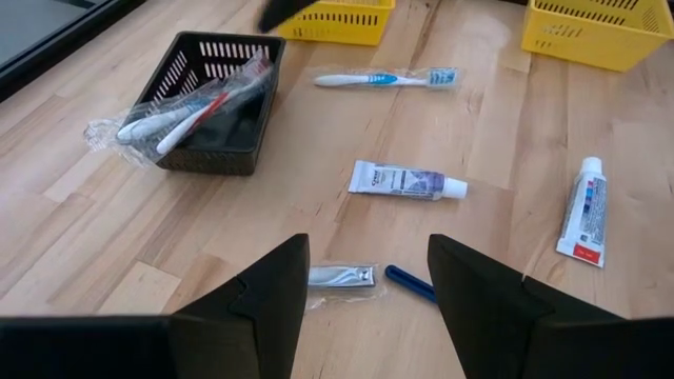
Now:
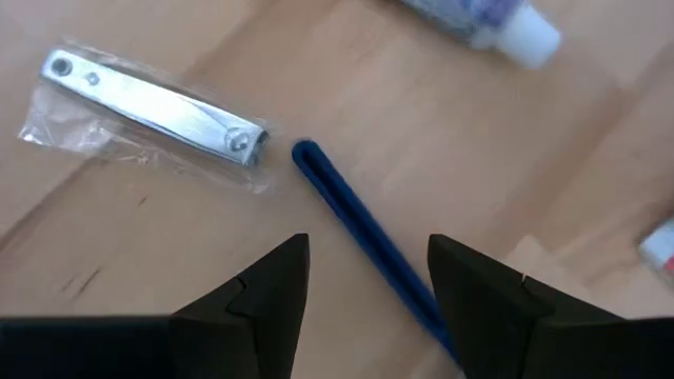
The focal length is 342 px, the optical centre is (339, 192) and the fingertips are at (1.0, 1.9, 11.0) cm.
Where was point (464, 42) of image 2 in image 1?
[430, 199]
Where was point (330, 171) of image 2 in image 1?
[403, 273]
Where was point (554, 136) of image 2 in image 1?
[489, 221]
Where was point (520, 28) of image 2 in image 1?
[449, 186]
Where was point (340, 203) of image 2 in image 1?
[412, 282]
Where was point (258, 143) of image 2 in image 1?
[373, 272]
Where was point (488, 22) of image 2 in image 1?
[436, 189]
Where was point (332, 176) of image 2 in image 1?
[408, 274]
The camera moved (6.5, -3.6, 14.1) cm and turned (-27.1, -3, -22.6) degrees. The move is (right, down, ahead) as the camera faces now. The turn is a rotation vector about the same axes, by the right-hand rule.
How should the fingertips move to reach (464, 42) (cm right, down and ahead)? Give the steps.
Same point in image 1: (430, 199)
Lens distortion: small
Without the rotation = (430, 199) rotated by (27.1, 3, 22.6) degrees = (481, 74)
Disparity in y = 74 − 42 = 32 px
Pixels from centre = 74 − 192 = -118 px
Depth = (focal length × move down − pixels from centre × move ahead) ÷ disparity = (342 × (-3.6) − (-118) × 14.1) ÷ 32 = (-1231.2 − (-1663.8)) ÷ 32 = 432.6 ÷ 32 = 13.5 cm
Right of the camera = (x − centre x) × depth ÷ focal length = (464 − 339) × 13.5 ÷ 342 = 4.9 cm
Down from the camera = (y − centre y) × depth ÷ focal length = (42 − 192) × 13.5 ÷ 342 = -5.9 cm
From the fingertips = (right, down, depth) − fingertips = (4.9, -5.9, 13.5) − (1.0, 1.9, 11.0) = (3.9, -7.8, 2.5) cm
Between the fingers? no
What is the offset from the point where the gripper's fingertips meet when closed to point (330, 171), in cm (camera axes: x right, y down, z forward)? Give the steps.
Same point in image 1: (403, 273)
Lens distortion: small
Without the rotation = (403, 273) rotated by (27.1, 3, 22.6) degrees = (416, 135)
Disparity in x = 416 − 330 = 86 px
Pixels from centre = 416 − 339 = 77 px
Depth = (focal length × move right − pixels from centre × move ahead) ÷ disparity = (342 × 6.5 − 77 × 14.1) ÷ 86 = (2223 − 1085.7) ÷ 86 = 1137.3 ÷ 86 = 13.2 cm
Right of the camera = (x − centre x) × depth ÷ focal length = (330 − 339) × 13.2 ÷ 342 = -0.3 cm
Down from the camera = (y − centre y) × depth ÷ focal length = (171 − 192) × 13.2 ÷ 342 = -0.8 cm
From the fingertips = (right, down, depth) − fingertips = (-0.3, -0.8, 13.2) − (1.0, 1.9, 11.0) = (-1.3, -2.7, 2.2) cm
Between the fingers? no
